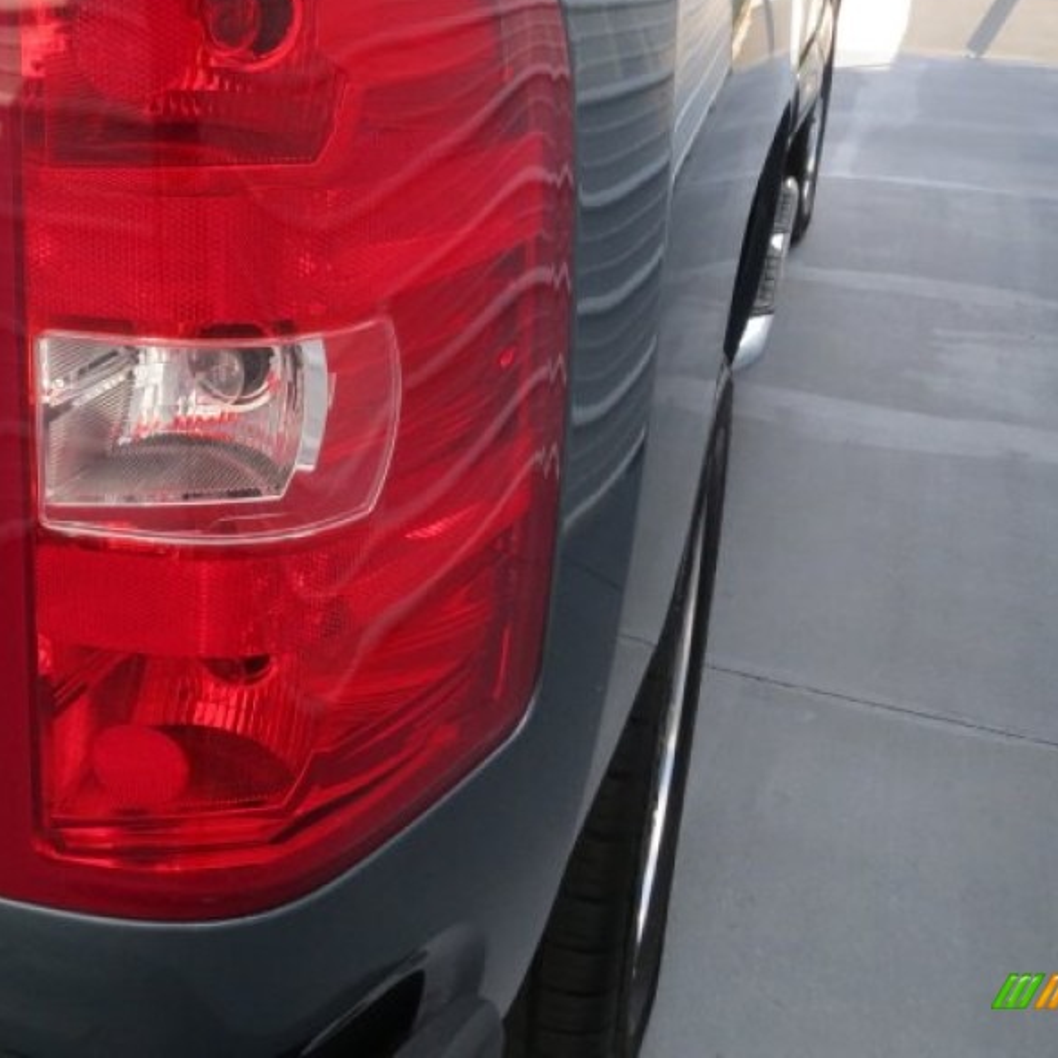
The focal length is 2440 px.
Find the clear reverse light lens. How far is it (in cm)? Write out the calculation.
Location: (212, 433)
Endpoints: (42, 440), (395, 422)
Size in pixels = sqrt((395 - 42)^2 + (440 - 422)^2) = 353 px
True size: about 14.5 cm
Depth = focal length * true size / size in pixels = 2440 * 14.5 / 353 = 100.2 cm
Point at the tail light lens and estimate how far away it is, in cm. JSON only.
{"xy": [232, 337], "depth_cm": 98.8}
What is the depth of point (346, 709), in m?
1.042
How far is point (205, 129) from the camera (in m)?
0.969
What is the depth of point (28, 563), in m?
1.010
